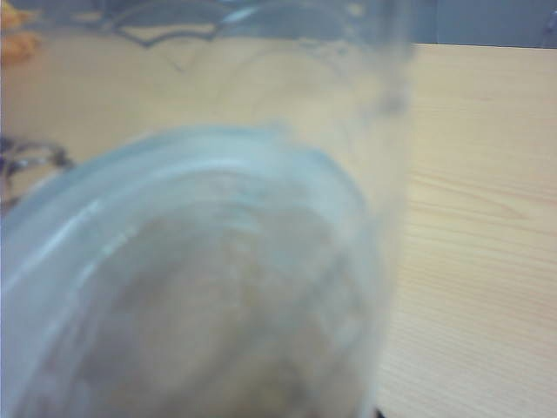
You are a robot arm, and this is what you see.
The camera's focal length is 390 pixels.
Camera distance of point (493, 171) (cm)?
28.3
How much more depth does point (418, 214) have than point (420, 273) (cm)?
4.1
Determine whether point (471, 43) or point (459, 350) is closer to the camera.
point (459, 350)
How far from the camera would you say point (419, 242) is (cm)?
23.0
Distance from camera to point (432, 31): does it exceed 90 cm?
Yes
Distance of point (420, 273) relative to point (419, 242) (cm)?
2.5
